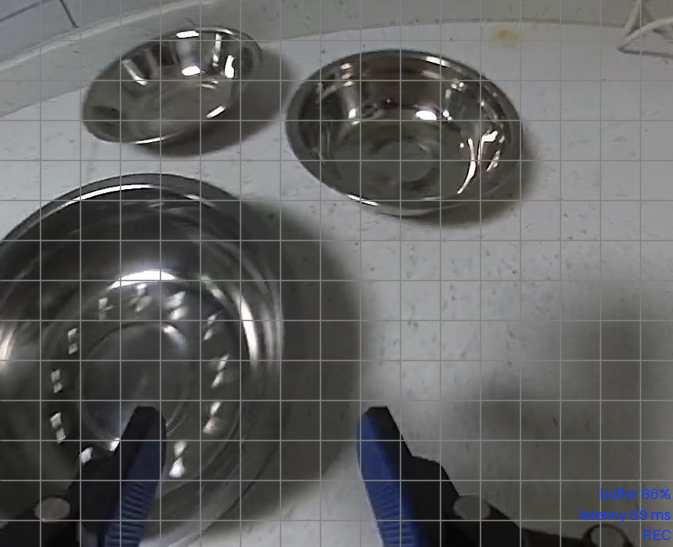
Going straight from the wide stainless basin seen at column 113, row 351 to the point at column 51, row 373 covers 4cm.
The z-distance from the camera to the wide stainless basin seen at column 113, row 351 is 22cm.
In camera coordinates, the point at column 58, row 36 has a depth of 31cm.
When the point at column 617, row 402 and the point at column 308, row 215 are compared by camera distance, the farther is the point at column 308, row 215.
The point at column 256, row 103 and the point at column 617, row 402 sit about 28cm from each other.
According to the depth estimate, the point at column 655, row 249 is 24cm from the camera.
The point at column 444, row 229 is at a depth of 25cm.
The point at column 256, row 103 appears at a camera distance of 31cm.
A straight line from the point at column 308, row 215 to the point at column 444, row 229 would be 7cm long.
